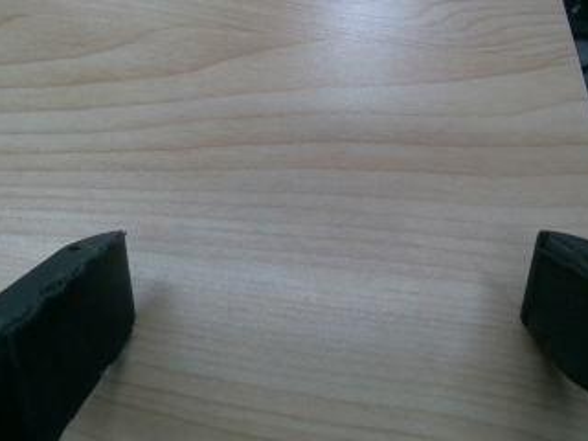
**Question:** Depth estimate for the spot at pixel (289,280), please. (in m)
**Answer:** About 0.101 meters

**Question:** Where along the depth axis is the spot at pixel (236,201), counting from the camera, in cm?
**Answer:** About 11.0 centimeters

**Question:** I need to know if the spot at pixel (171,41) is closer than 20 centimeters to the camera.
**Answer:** Yes

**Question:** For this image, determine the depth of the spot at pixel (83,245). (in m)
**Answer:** About 0.075 meters

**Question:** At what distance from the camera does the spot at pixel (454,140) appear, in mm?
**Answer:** About 120 millimeters

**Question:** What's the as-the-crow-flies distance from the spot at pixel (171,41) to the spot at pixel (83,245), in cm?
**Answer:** About 9.3 centimeters

